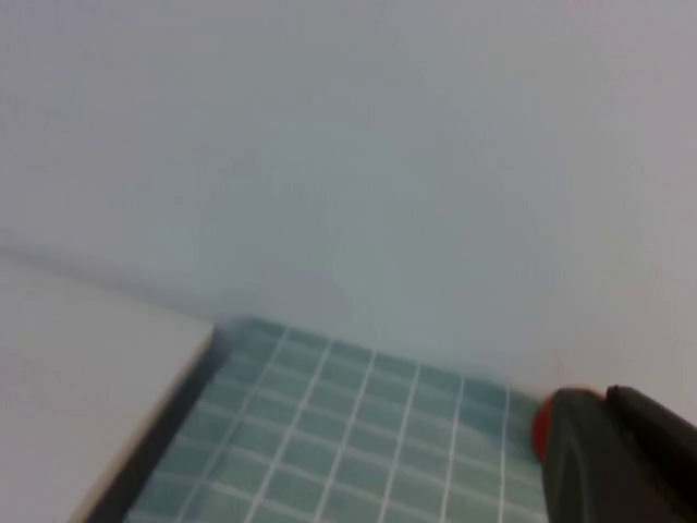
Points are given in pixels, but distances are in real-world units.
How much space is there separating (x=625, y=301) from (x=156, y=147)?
17.63 inches

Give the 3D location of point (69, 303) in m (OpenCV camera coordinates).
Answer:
(-0.262, 0.034, 0.619)

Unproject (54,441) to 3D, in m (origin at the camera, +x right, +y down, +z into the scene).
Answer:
(-0.215, 0.127, 0.484)

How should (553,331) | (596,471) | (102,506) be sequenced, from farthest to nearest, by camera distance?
1. (553,331)
2. (102,506)
3. (596,471)

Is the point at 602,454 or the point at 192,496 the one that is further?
the point at 192,496

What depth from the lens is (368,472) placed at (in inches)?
21.86

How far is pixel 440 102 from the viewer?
0.54 metres

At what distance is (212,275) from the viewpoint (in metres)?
0.67

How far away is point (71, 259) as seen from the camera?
68.2 cm

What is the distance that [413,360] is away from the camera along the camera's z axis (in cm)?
68.8

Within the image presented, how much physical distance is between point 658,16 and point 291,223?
0.34 m

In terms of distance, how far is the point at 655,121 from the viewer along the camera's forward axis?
51.4 cm

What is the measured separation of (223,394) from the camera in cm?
59.5

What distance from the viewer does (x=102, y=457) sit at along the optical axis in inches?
18.96

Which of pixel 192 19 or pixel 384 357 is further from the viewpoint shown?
pixel 384 357

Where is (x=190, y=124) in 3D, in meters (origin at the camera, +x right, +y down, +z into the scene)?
(-0.140, -0.124, 0.577)

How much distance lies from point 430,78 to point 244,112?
159mm

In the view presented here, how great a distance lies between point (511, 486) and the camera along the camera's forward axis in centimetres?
57.7

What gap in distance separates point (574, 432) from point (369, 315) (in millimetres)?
563

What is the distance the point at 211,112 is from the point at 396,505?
36.0cm

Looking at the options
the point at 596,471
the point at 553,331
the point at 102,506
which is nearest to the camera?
the point at 596,471

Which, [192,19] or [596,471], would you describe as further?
[192,19]

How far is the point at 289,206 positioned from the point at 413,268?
0.13 m
